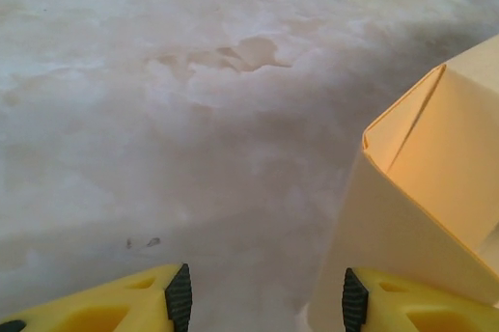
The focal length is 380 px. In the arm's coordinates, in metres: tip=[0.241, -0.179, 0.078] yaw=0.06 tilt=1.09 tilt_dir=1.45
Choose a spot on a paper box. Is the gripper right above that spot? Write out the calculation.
Paper box: at (457, 159)
Where the gripper would land: (211, 327)
Gap right in the picture ≈ 0.054 m
Gap up in the picture ≈ 0.037 m
Picture right, in the arm's axes = (cos(yaw), sin(yaw)) = (cos(0.06), sin(0.06)) = (0.998, 0.060)
Picture up, in the arm's axes = (-sin(yaw), cos(yaw)) = (-0.060, 0.998)
Move = gap right × picture right + gap up × picture up = 0.054 × (0.998, 0.060) + 0.037 × (-0.060, 0.998) = (0.052, 0.040) m
Target = tip + move = (0.241, -0.179) + (0.052, 0.040) = (0.293, -0.139) m
Distance to move = √(0.052² + 0.040²) = 0.066 m
Lined up (within 0.02 m)? 0.066 ≥ 0.02, so no
